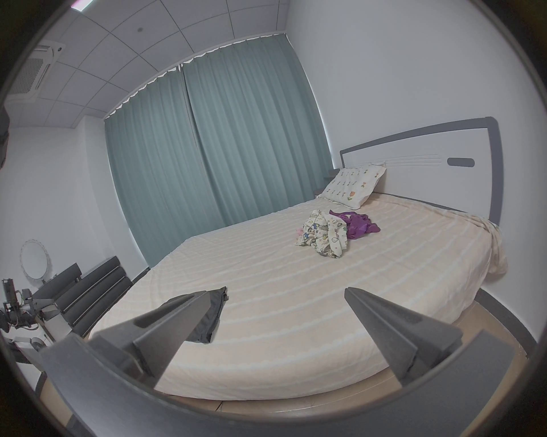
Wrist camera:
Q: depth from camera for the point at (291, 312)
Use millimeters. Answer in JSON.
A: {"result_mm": 387}
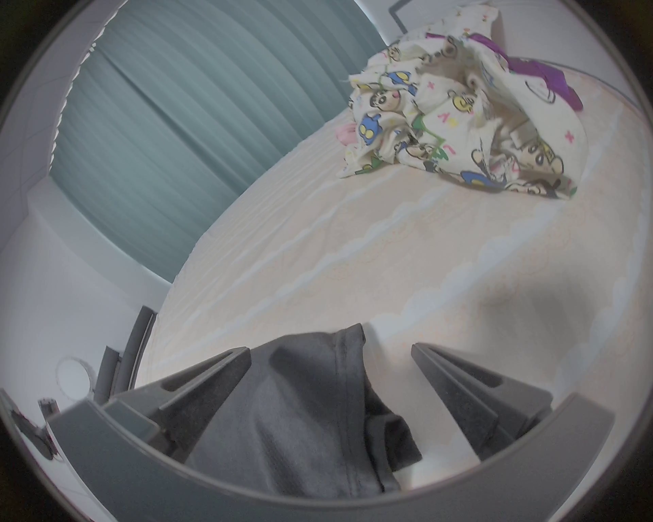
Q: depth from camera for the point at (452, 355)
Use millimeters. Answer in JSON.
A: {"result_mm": 66}
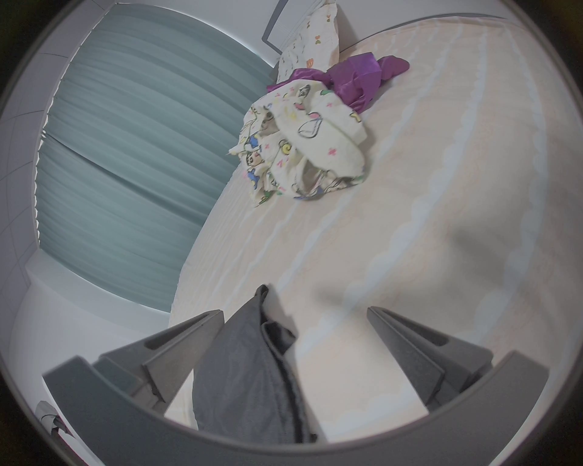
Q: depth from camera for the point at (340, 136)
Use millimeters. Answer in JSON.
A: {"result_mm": 125}
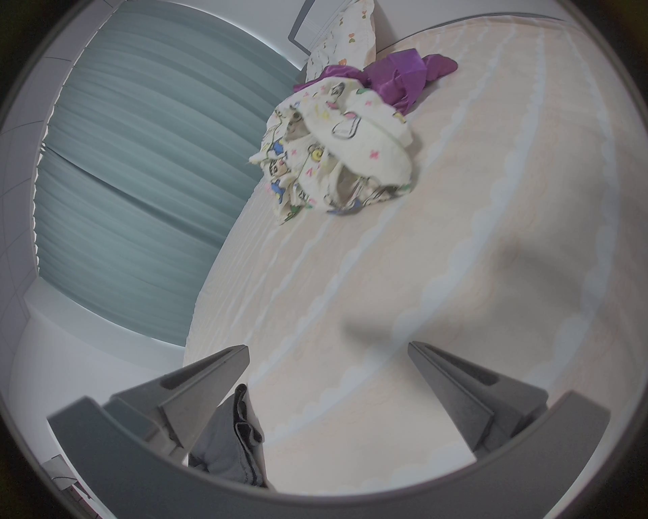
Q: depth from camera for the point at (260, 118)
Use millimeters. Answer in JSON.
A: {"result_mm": 1078}
